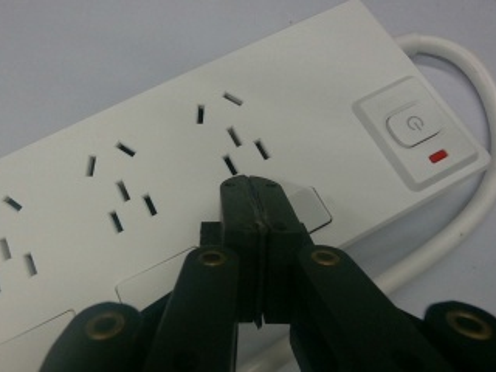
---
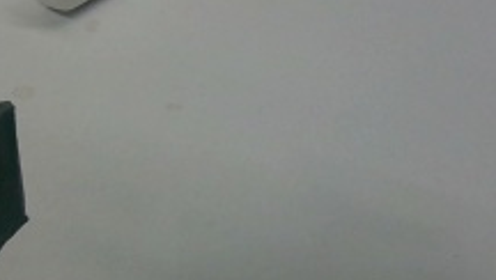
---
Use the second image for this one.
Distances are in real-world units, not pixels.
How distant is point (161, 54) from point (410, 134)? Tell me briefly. Roughly 10.1 cm in a straight line.
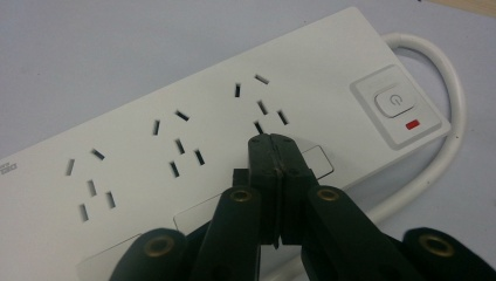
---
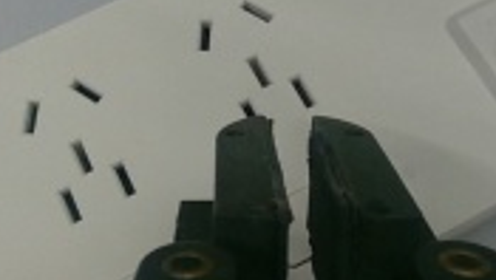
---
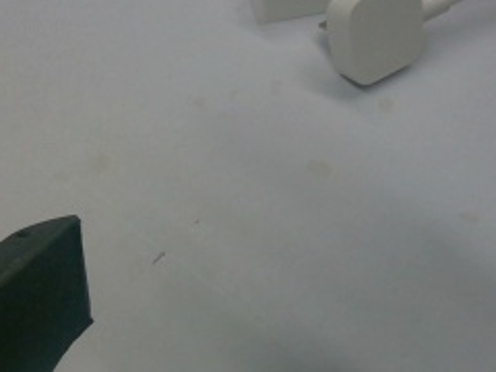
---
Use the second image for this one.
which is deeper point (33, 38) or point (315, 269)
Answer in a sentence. It would be point (33, 38).
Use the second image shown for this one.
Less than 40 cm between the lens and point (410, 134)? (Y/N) Y
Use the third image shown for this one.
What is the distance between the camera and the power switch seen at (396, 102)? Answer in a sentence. I'd estimate 12.0 cm.
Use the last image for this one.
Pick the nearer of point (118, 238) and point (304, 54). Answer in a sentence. The closer one is point (118, 238).
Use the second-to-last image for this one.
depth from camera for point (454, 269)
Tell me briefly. Looks like 7.1 cm.
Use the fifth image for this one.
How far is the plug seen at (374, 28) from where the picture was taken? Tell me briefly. 17.6 cm, roughly.
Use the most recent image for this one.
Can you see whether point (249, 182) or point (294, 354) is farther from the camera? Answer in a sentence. Point (249, 182) sits farther back.
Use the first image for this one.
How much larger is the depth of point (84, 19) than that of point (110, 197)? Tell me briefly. Roughly 5.5 cm.
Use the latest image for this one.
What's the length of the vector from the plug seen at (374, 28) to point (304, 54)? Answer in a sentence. I'd say 3.9 cm.
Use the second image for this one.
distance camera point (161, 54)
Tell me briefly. Roughly 20.2 cm.
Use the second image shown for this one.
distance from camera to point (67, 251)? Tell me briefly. Depth: 15.3 cm.
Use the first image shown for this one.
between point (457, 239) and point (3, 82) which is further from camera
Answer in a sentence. Point (3, 82) is the more distant one.
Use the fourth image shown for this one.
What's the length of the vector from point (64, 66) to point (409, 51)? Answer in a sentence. The distance is about 8.0 cm.
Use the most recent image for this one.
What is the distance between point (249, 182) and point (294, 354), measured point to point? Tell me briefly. Best guess: 6.6 cm.
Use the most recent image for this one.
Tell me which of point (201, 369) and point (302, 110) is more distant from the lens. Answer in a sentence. Point (302, 110) is further.
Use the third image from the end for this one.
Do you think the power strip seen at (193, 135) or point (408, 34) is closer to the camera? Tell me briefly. The power strip seen at (193, 135), I think.
